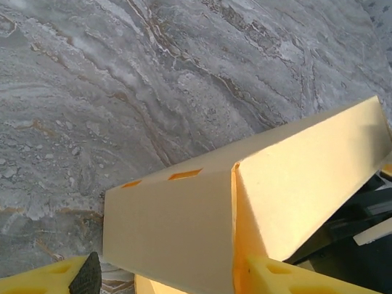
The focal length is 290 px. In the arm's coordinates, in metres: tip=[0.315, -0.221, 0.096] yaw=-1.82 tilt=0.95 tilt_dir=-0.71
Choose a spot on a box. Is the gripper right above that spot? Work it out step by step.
Box: pixel (174, 222)
Spot straight below the gripper: (89, 272)
Error right in the image ≈ 0.011 m
Error up in the image ≈ 0.018 m
Image right, in the arm's axes = (cos(yaw), sin(yaw)) = (cos(-1.82), sin(-1.82)) = (-0.247, -0.969)
Image up, in the arm's axes = (-sin(yaw), cos(yaw)) = (0.969, -0.247)
Move = error right × image right + error up × image up = 0.011 × (-0.247, -0.969) + 0.018 × (0.969, -0.247) = (0.015, -0.015) m
New position = tip + move = (0.315, -0.221) + (0.015, -0.015) = (0.330, -0.236) m
Length of the move = √(0.015² + (-0.015)²) = 0.021 m
Lined up (within 0.02 m)? 0.021 ≥ 0.02, so no
